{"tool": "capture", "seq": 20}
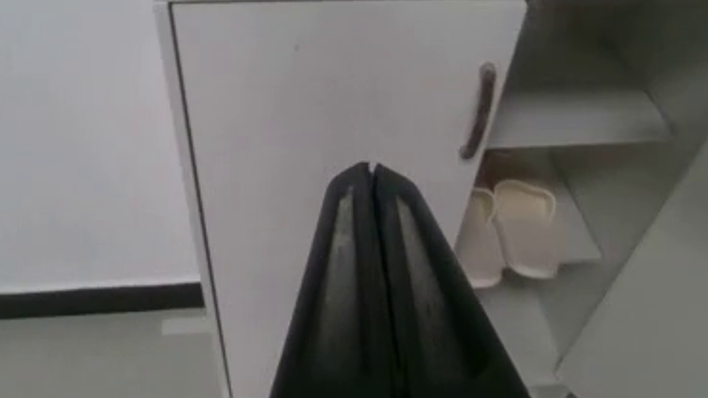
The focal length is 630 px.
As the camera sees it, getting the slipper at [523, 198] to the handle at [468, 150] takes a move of 15 cm to the left, 3 cm up and 32 cm back.
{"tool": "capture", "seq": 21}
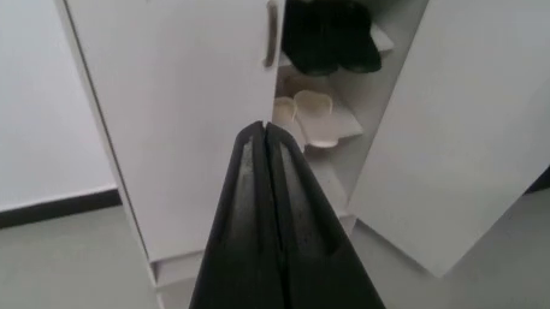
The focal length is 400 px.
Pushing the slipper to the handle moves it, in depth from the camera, closer
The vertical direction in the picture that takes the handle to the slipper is down.
